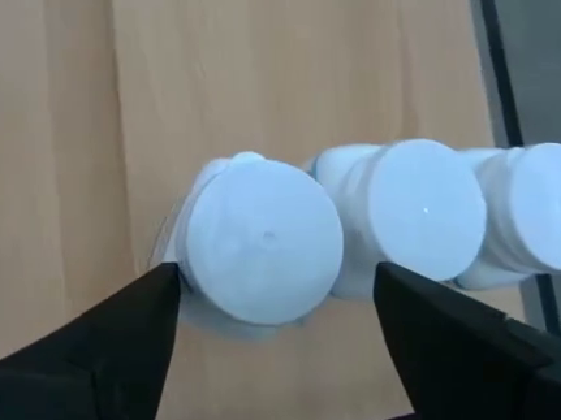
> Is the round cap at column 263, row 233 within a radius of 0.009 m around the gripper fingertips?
No.
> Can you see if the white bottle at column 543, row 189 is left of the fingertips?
No.
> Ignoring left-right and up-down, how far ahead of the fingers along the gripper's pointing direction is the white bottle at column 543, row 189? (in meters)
0.027 m.
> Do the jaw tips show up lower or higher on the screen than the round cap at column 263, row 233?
Lower.
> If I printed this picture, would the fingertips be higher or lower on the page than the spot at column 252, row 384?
Higher.
